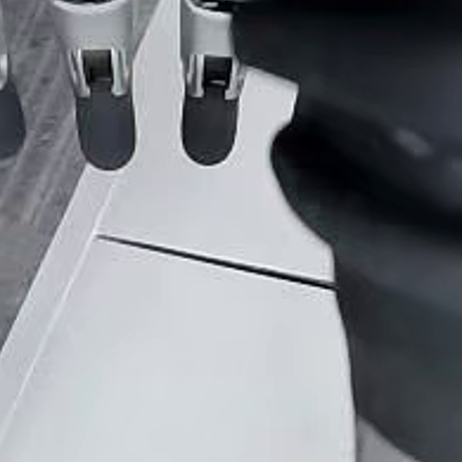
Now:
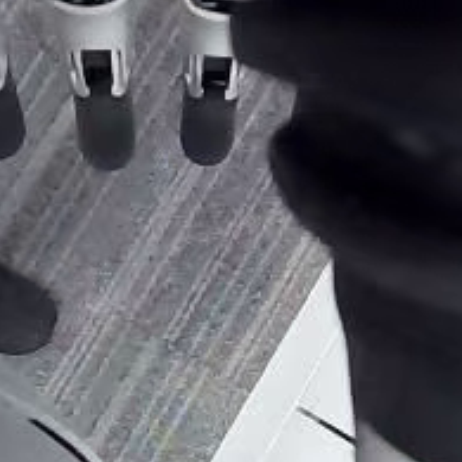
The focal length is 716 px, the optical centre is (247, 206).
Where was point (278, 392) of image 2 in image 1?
[82, 223]
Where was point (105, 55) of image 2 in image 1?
on the gripper
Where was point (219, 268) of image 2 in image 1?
hidden
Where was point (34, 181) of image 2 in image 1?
out of view
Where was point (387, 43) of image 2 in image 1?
on the gripper
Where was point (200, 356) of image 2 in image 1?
out of view
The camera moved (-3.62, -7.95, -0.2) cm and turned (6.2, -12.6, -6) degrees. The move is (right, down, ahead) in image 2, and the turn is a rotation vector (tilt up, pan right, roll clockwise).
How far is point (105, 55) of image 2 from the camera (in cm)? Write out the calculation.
In image 1: it moves with the camera, so can't triangulate
Depth by eye ≈ 21.1 cm
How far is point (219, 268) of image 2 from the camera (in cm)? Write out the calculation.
In image 1: hidden, so can't triangulate
Depth by eye ≈ 59.5 cm
